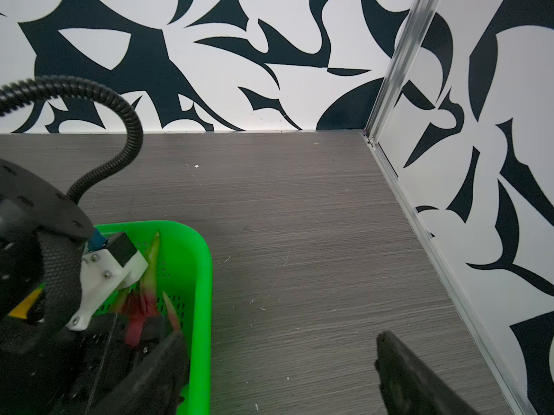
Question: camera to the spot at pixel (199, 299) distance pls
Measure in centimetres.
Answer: 22.7 cm

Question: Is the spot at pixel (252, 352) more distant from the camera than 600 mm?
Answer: nope

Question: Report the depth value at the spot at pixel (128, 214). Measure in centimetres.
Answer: 40.1 cm

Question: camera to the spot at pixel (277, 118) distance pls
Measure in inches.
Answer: 23.1 in

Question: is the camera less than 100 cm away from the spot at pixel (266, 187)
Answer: yep

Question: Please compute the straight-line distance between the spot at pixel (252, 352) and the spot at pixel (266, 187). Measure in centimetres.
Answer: 26.5 cm

